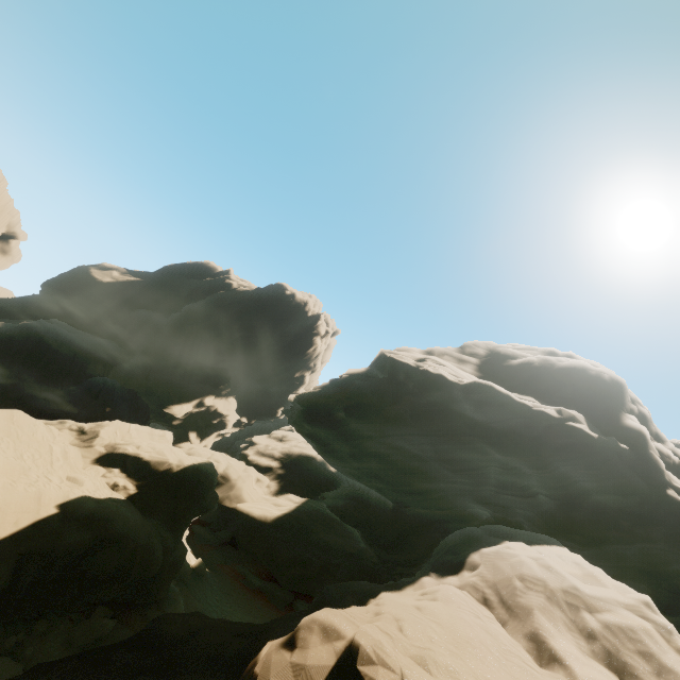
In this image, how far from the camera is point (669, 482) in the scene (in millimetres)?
20531

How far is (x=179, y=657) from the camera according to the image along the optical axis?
6.43 m

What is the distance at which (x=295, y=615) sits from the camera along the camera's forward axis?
7938mm

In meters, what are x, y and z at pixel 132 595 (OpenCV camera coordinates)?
(-9.51, 11.70, 15.57)

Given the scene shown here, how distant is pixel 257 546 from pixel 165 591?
15.0m

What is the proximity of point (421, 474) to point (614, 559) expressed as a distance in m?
12.6

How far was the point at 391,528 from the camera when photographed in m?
24.8

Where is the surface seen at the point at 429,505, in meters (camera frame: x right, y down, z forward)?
(6.31, 11.61, 23.89)

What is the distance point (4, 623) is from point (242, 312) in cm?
3752

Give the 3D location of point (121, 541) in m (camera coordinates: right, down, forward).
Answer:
(-9.47, 8.73, 14.74)

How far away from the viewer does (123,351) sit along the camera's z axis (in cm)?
4372

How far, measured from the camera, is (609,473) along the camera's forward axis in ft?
61.0

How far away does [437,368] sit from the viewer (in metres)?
18.0

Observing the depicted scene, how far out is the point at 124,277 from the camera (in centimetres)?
5444

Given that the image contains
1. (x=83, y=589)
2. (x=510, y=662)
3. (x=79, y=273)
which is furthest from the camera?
(x=79, y=273)

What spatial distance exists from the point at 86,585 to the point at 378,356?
1735 cm

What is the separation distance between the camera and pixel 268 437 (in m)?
47.6

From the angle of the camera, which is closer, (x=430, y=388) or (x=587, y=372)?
(x=430, y=388)

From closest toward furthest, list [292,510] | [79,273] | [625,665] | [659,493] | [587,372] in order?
[625,665], [659,493], [587,372], [292,510], [79,273]

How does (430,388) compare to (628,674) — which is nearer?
(628,674)

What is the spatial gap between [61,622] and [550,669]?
17.1 metres

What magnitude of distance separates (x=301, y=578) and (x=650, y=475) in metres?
24.9

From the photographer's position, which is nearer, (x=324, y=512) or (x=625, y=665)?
(x=625, y=665)
